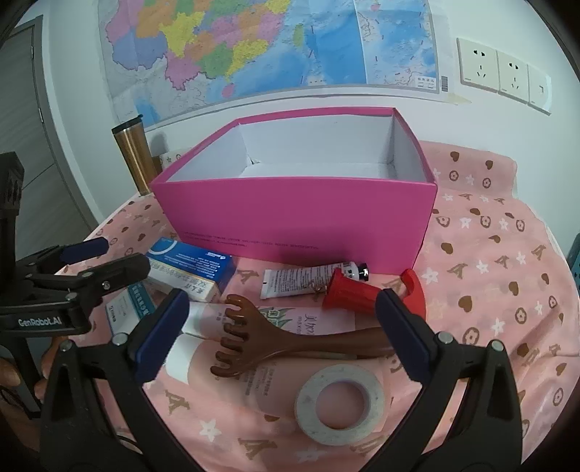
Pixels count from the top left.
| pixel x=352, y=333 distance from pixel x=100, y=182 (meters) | 1.293 |
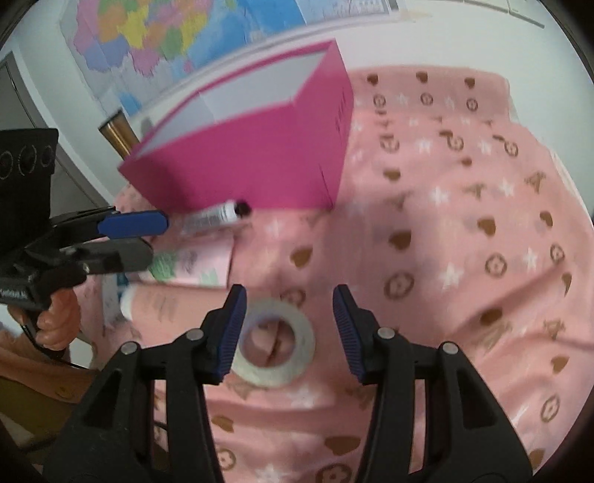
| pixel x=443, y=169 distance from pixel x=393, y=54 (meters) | 0.222 |
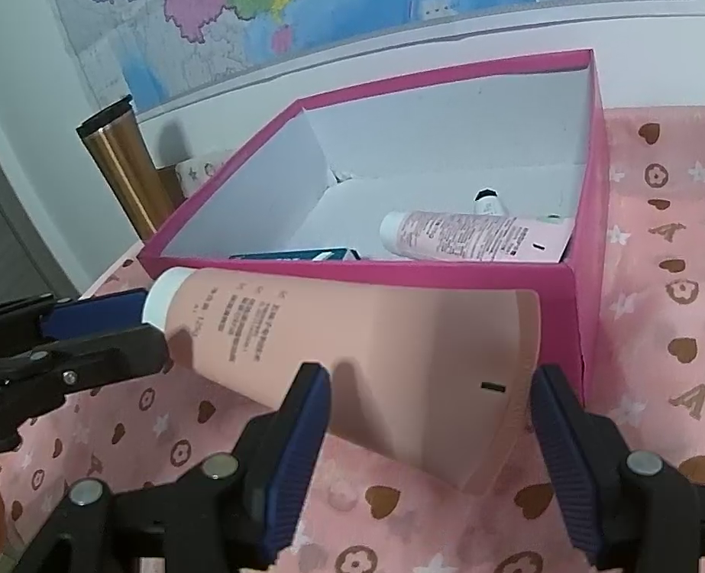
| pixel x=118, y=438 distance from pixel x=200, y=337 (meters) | 0.231 |
